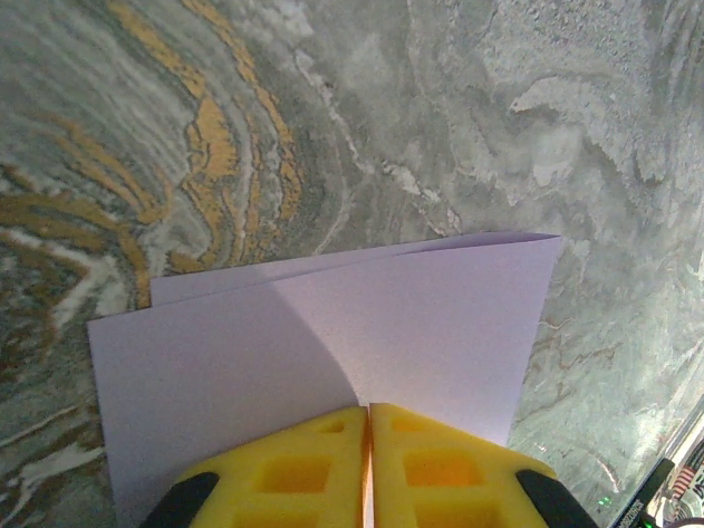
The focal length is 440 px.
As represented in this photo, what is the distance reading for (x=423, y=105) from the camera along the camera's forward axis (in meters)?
0.078

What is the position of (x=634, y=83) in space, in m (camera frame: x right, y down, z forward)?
(0.086, -0.055, 0.131)

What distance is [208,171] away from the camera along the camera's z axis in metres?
0.057

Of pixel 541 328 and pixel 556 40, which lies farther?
pixel 541 328

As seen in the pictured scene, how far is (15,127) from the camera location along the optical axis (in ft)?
0.142

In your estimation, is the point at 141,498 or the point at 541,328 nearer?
the point at 141,498

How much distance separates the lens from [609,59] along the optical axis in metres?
0.117

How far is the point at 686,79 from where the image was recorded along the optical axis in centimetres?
15.9

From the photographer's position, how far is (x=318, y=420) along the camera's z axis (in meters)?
0.081

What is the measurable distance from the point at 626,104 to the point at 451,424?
110mm

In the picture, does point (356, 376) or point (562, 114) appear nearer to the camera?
point (356, 376)

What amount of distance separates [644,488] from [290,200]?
0.457 meters

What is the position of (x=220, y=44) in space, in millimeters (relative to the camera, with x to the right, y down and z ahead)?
(-16, -27, 53)

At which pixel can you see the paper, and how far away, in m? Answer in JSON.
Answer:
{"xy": [442, 318], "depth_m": 0.100}

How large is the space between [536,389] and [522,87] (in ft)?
0.337

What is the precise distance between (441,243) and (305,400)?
4.2cm

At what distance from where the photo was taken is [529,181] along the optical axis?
10.8cm

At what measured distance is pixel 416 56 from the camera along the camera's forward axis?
7.3 cm
